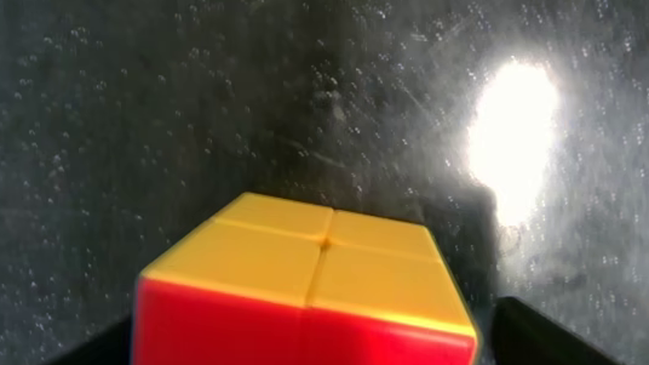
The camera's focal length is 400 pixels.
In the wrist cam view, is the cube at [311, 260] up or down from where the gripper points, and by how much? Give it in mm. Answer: 25 millimeters up
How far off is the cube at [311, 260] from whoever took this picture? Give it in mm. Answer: 74 millimeters
